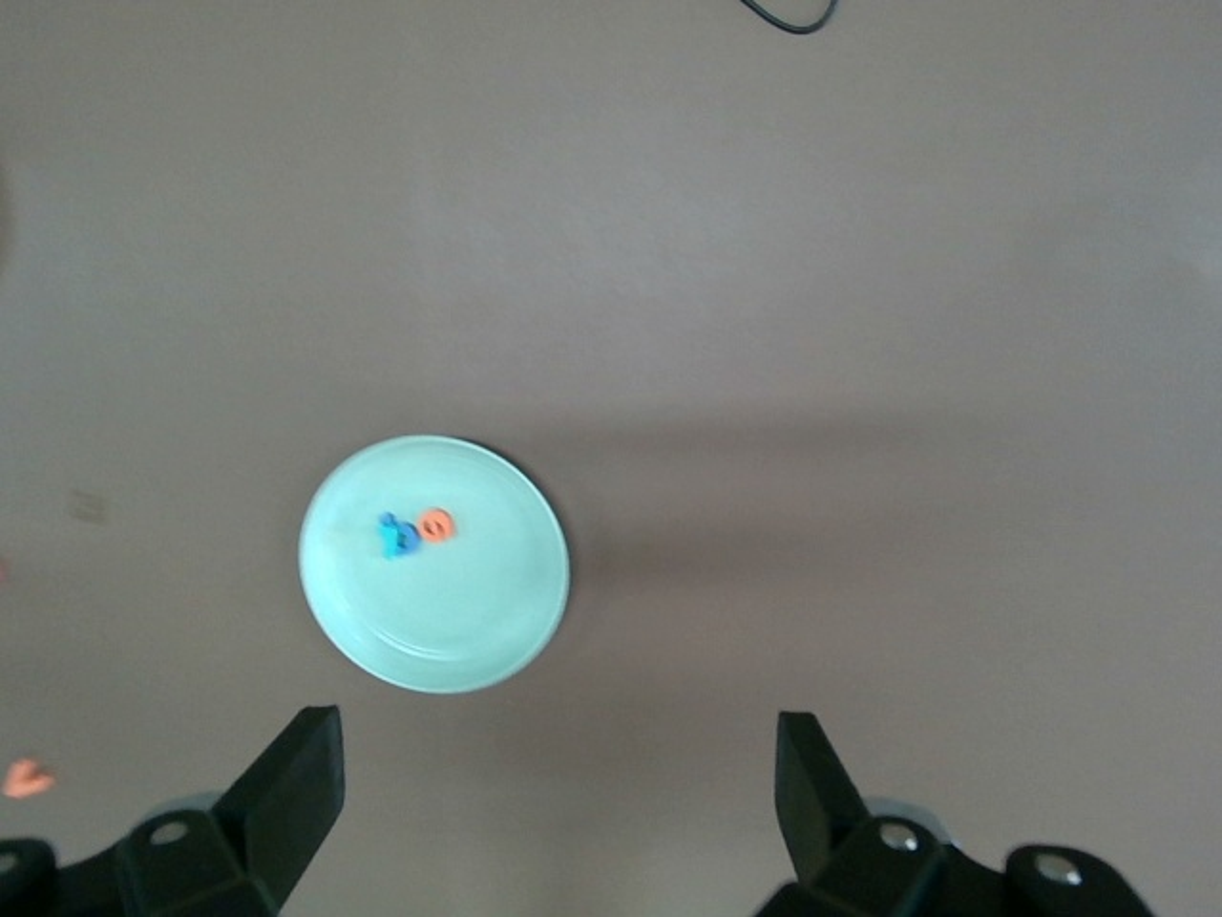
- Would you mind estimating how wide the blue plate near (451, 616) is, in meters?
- 0.201m
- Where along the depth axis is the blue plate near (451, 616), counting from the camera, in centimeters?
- 56.9cm
